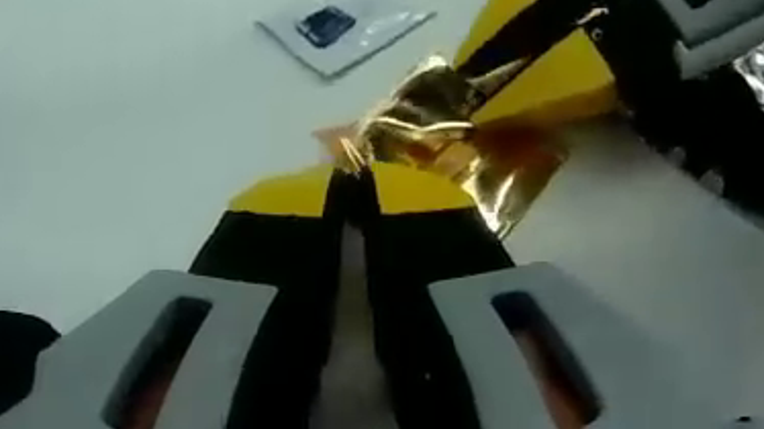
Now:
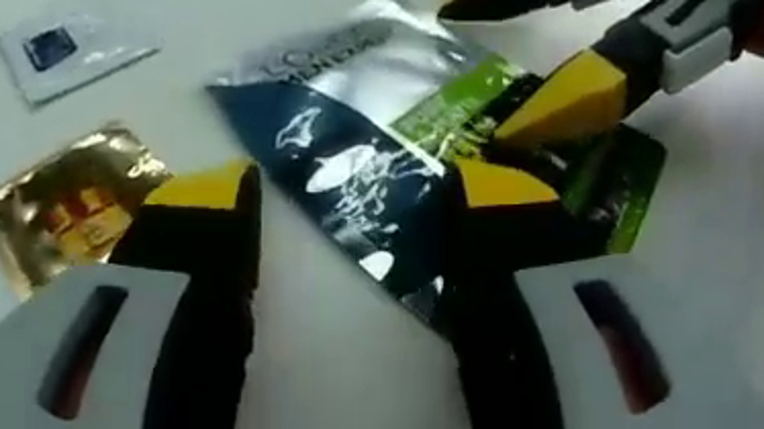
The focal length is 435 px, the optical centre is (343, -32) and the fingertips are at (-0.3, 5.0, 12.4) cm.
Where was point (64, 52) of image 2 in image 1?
[343, 26]
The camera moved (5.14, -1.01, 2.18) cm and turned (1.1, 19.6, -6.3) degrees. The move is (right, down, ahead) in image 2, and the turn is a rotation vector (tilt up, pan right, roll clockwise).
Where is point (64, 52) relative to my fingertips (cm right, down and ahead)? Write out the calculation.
Match in image 1: (343, 26)
Lens distortion: too large to triangulate
Depth ≈ 15.5 cm
Right of the camera ≈ -11.9 cm
Down from the camera ≈ 3.5 cm
Offset = (right, down, depth) − fingertips = (-11.9, 3.5, 15.5) − (-0.3, 5.0, 12.4) = (-11.6, -1.5, 3.1) cm
If I closed now, would that point be between the fingertips? no
